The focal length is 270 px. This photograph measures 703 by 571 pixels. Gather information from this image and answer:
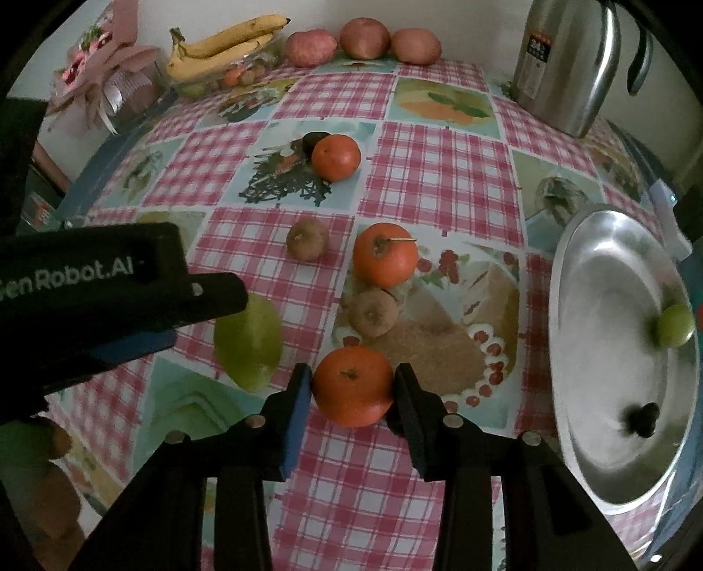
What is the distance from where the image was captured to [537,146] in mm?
193

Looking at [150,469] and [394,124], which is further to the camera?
[394,124]

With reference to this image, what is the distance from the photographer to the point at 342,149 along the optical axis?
168 mm

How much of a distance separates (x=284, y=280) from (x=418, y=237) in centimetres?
9.1

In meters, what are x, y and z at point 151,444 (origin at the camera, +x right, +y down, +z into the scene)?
(-0.143, 0.102, 0.134)

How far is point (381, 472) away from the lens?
0.410ft

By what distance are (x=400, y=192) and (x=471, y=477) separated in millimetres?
182

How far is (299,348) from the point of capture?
0.154 m

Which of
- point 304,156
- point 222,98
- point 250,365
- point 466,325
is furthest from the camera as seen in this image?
point 222,98

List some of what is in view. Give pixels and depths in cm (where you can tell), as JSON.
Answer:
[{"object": "small green fruit", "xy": [675, 326]}, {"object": "steel plate", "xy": [571, 281], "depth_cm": 14.3}, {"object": "orange", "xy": [353, 387], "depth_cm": 10.9}]

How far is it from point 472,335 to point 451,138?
0.180m

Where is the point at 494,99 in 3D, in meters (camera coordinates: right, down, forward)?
(0.177, -0.249, 0.226)

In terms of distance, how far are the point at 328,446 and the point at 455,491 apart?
98 mm

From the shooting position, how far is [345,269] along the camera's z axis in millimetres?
168

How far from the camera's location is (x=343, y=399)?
10.8 centimetres

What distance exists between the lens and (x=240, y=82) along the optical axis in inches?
11.16

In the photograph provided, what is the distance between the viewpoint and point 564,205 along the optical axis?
16.9cm

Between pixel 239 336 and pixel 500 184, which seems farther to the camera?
pixel 500 184
